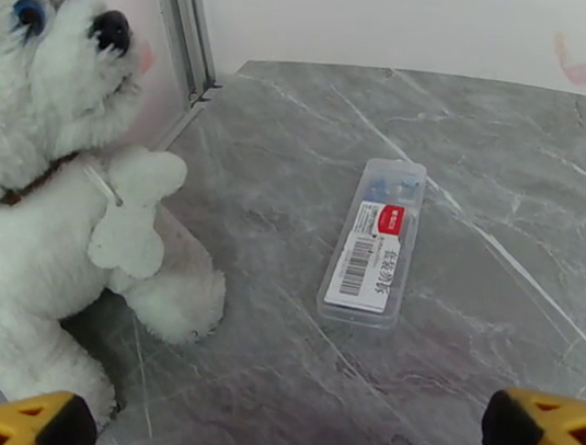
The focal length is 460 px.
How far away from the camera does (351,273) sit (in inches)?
9.20

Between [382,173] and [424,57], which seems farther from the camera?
[424,57]

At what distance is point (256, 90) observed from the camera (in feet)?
1.411

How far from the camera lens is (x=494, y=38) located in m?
0.384

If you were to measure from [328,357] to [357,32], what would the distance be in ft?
1.093

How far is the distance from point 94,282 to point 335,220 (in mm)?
154

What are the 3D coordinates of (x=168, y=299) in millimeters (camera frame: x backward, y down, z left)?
(-217, 38, 61)

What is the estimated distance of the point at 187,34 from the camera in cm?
45.4

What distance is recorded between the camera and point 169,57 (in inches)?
17.82

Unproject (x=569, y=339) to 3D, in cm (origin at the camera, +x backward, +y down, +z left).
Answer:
(-20.4, 6.4, -14.6)

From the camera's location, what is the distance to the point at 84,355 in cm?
20.0

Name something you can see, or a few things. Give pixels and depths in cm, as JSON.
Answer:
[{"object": "plush dog", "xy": [18, 137], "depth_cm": 12.5}]

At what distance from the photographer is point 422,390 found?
19.9 centimetres

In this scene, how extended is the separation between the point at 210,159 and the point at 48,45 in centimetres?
22.9

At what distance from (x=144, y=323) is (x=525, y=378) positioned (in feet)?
0.638

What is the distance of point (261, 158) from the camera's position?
0.347 metres

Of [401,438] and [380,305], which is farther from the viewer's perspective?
[380,305]

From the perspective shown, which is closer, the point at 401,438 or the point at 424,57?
the point at 401,438
